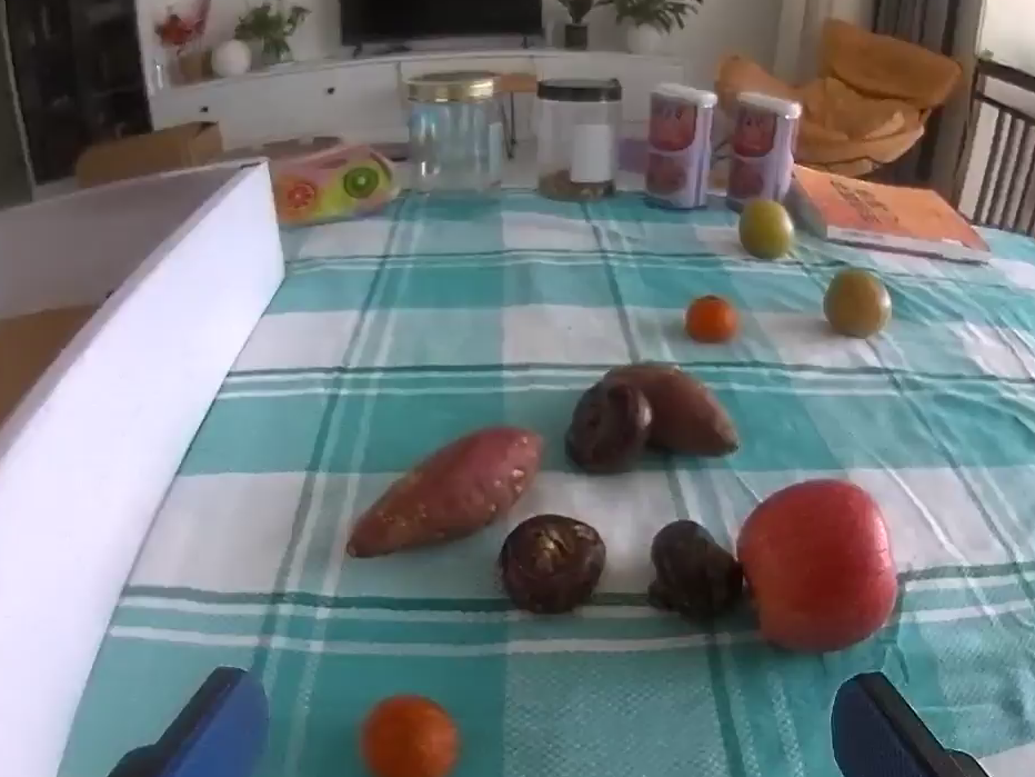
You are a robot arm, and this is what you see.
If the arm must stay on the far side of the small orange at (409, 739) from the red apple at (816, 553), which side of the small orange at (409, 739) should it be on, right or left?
left

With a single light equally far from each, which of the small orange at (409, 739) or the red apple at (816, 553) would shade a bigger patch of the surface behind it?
the red apple

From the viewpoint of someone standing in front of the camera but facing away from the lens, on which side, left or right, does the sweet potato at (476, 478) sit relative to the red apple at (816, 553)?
left

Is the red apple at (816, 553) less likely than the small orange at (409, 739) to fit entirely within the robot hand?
yes

